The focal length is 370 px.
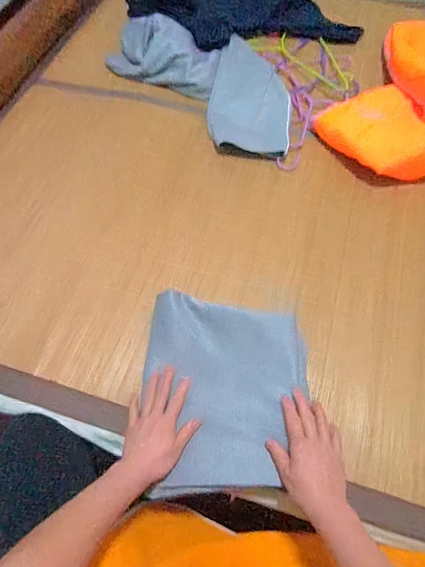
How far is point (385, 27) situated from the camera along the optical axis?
101.8 cm

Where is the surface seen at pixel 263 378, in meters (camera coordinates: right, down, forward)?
(0.078, 0.146, 0.569)

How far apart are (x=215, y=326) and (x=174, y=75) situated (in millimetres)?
670

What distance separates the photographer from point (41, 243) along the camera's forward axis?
72.4 centimetres

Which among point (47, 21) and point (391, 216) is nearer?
point (391, 216)

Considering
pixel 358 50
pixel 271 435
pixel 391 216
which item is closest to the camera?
pixel 271 435

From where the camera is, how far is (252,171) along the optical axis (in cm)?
80.0

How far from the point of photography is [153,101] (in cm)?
91.2

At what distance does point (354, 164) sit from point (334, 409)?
533 millimetres

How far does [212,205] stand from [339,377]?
15.78 inches

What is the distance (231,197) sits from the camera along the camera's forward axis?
0.76 metres

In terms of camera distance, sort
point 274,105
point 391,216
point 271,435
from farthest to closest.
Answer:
point 274,105, point 391,216, point 271,435

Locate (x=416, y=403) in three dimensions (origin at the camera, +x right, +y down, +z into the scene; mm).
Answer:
(323, 190, 585)

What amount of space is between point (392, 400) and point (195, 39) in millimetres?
937

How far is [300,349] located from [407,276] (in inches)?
10.49

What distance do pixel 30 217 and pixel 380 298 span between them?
0.70 meters

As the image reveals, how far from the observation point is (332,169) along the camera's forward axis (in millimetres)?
817

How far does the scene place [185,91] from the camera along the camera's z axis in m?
0.91

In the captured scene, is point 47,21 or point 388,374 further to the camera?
point 47,21

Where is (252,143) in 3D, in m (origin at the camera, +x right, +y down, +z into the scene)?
(0.091, -0.314, 0.830)

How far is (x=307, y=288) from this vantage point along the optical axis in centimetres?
68.4

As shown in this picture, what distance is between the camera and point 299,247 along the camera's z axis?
0.71 m

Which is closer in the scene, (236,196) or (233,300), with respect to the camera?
(233,300)
